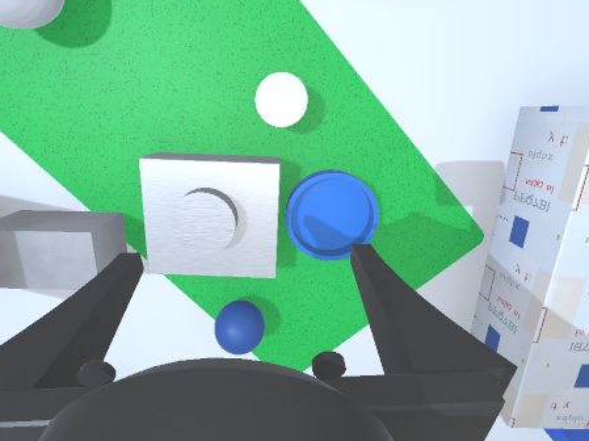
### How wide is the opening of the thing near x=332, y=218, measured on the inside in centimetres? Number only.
6.0

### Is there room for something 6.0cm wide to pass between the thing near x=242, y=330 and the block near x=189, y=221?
no

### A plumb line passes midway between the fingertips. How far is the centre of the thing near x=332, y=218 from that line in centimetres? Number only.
5.7

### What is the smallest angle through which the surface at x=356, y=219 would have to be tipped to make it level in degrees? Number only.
0

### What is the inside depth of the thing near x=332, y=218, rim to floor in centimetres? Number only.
1.1

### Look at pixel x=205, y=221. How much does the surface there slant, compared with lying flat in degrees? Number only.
0

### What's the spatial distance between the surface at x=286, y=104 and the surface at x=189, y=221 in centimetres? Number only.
9.5

